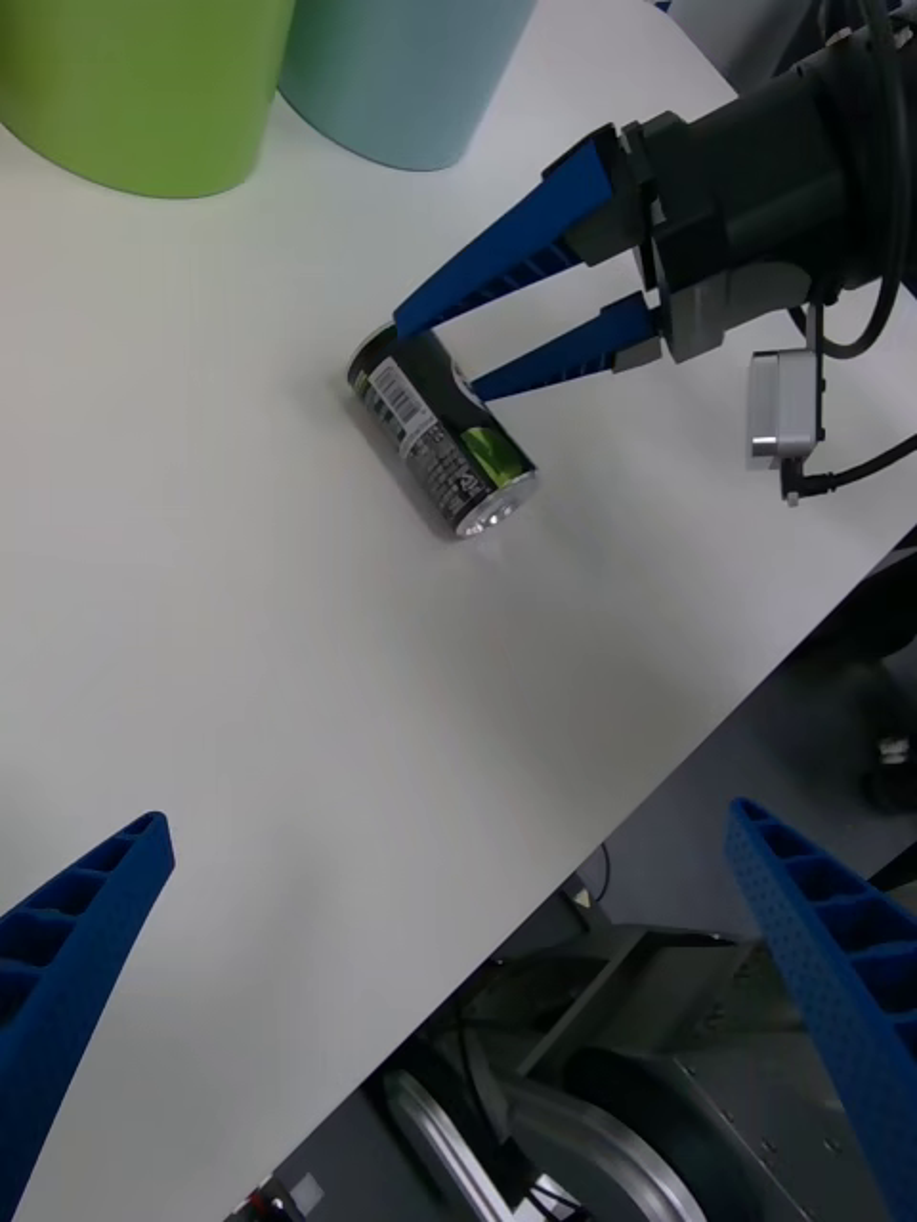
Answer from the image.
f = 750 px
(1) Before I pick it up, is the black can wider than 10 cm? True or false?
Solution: false
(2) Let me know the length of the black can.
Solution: 11.4 cm
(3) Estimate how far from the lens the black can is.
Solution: 36.3 cm
